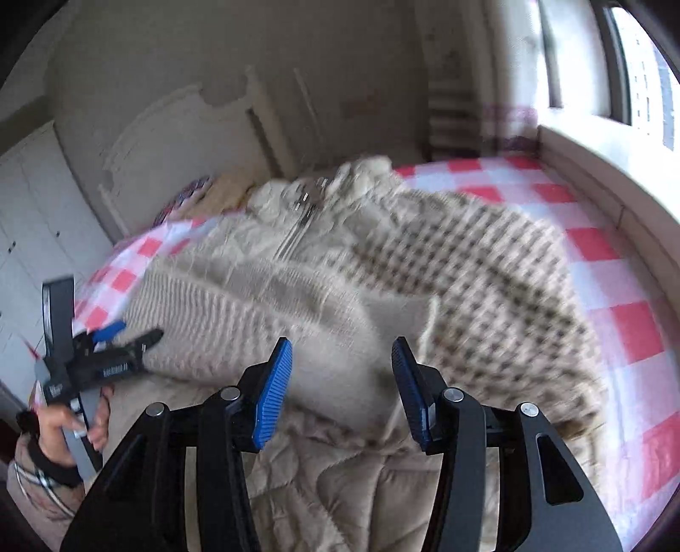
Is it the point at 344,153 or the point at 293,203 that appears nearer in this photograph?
the point at 293,203

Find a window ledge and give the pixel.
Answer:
(604, 170)

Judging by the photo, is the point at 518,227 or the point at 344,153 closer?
the point at 518,227

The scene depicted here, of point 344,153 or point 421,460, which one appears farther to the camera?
point 344,153

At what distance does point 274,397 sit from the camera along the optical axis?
0.08 meters

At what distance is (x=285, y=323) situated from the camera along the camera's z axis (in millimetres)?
179

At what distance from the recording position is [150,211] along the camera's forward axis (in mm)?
1311

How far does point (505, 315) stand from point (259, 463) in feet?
0.57

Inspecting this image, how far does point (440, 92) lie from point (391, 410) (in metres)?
0.81

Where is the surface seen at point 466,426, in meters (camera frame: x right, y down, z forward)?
(0.032, 0.038, 0.055)

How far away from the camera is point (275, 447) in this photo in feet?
0.42

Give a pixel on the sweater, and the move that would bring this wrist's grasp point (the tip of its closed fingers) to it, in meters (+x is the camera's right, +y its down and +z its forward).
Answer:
(468, 272), offset (0.081, -0.042, 0.030)

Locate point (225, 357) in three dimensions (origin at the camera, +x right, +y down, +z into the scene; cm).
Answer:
(-8.8, 5.8, 17.8)

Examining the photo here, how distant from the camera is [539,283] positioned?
13.2 centimetres

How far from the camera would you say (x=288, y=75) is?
791 mm

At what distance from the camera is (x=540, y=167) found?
1.001 ft

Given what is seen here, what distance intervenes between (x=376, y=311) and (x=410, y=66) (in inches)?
39.95

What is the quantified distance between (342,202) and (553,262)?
0.793 feet

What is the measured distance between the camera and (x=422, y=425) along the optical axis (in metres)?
0.06
